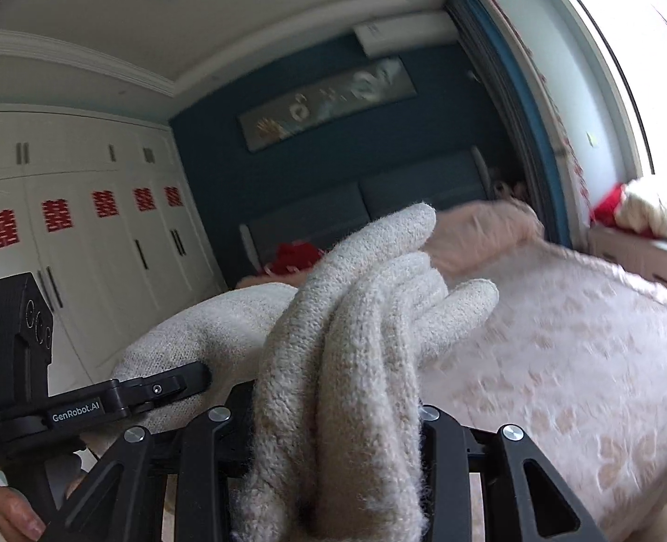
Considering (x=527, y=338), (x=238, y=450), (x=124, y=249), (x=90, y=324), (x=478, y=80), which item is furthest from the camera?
(x=478, y=80)

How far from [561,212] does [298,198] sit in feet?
5.93

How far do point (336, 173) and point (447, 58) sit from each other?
1318mm

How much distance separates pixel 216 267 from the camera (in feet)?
7.40

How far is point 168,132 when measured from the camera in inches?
79.21

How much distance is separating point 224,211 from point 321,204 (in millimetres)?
800

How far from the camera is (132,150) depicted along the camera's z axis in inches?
61.95

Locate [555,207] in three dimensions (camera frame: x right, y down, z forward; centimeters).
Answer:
(138.4, -41.4, 137.7)

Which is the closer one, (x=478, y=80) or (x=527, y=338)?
(x=527, y=338)

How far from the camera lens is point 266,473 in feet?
0.20

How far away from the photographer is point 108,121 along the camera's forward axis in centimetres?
134.1

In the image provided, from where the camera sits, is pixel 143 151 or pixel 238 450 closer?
pixel 238 450

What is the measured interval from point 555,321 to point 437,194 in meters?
1.37

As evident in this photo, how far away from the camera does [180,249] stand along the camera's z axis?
6.192 ft

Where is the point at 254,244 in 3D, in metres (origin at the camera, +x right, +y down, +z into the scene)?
(-0.569, -0.196, 2.054)

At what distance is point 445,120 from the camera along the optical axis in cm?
175.6

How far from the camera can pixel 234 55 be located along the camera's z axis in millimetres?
1622
